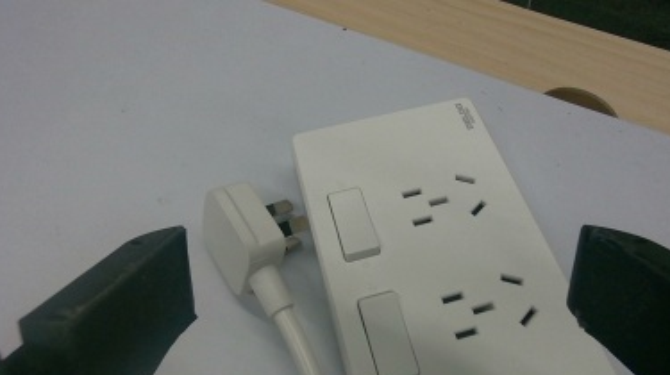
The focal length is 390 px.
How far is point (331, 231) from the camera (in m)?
0.150
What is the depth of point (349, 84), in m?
0.214
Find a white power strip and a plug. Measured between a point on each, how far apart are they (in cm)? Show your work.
White power strip: pixel (463, 275), depth ≈ 14.1 cm
Plug: pixel (245, 234), depth ≈ 13.7 cm
Difference in the image plane ≈ 8.0 cm
Depth difference = 14.1 - 13.7 = 0.4 cm
Total distance = √(difference in the image plane² + depth difference²) = √(8.0² + 0.4²) = 8.0 cm
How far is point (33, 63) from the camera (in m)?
0.226
